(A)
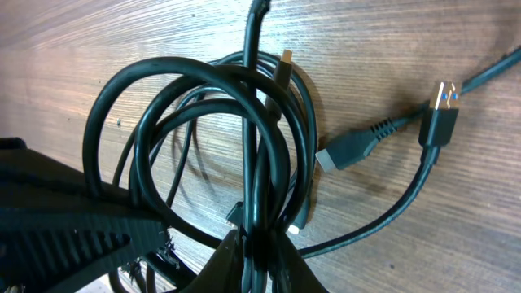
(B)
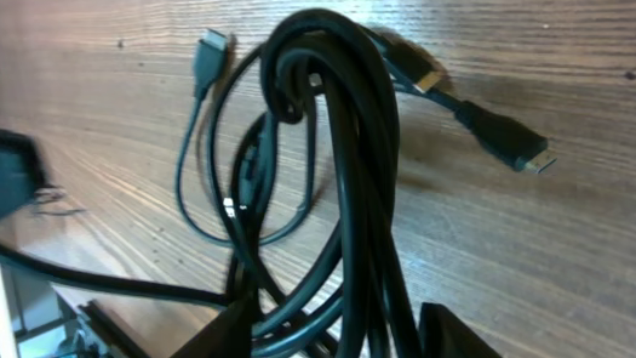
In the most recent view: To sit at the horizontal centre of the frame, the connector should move right.
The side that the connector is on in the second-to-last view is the right.
